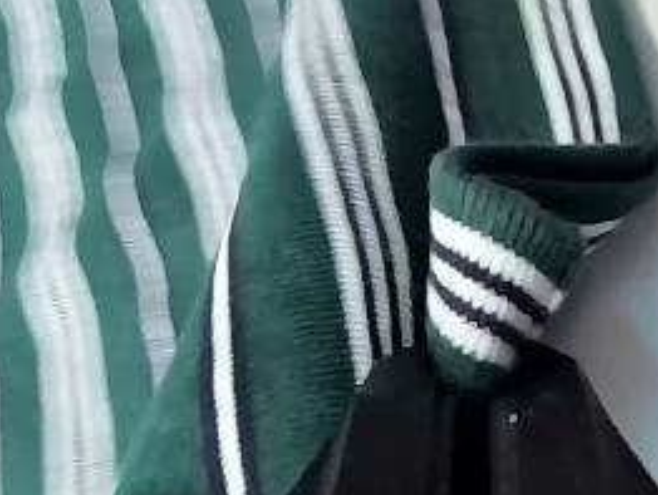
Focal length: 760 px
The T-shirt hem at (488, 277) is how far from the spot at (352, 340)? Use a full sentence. The actual distance between the spot at (352, 340) and the T-shirt hem at (488, 277) is close to 27 mm.
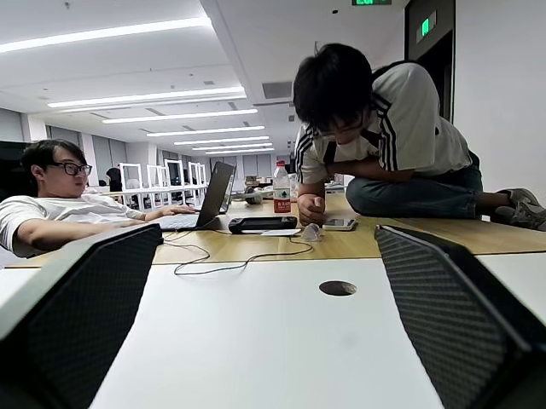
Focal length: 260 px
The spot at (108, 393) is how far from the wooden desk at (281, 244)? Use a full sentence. The actual distance between the wooden desk at (281, 244) and the spot at (108, 393) is close to 443 mm.
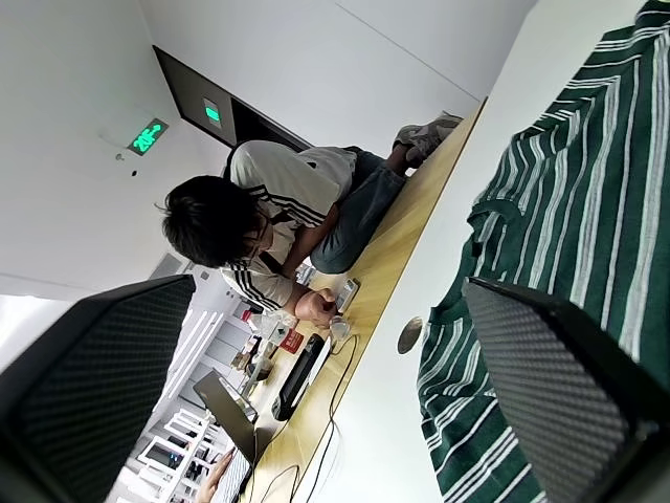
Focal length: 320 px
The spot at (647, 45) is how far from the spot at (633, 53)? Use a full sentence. The actual distance between the spot at (633, 53) and the spot at (647, 45) is close to 11 mm.
